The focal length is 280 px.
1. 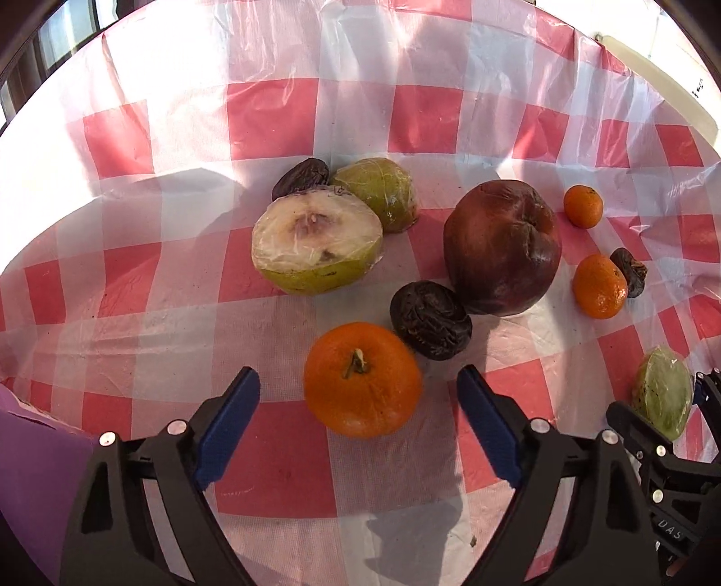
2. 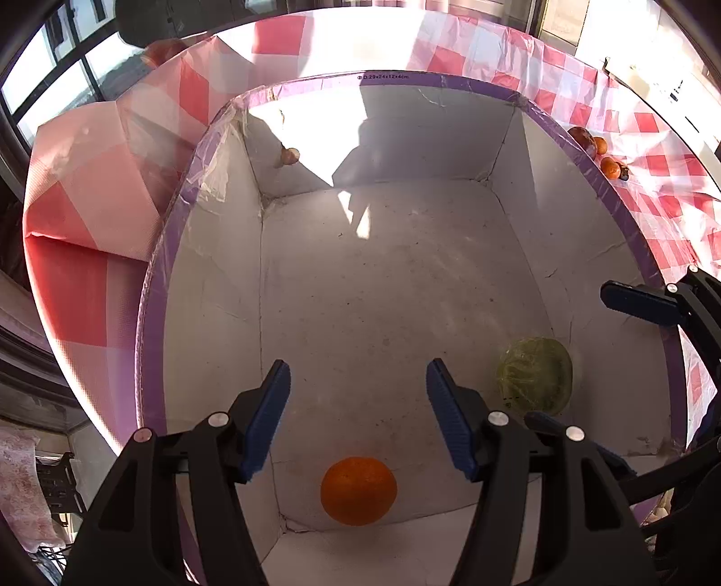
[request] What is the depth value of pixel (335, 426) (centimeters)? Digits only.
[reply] 17.5
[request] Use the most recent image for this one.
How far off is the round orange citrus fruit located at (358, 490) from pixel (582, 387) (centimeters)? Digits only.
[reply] 18.6
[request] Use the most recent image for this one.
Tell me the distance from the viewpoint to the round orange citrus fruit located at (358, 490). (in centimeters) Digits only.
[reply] 12.9
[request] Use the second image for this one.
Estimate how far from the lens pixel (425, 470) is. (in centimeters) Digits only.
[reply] 16.0
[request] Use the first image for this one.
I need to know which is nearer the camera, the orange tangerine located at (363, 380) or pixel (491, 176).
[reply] orange tangerine located at (363, 380)
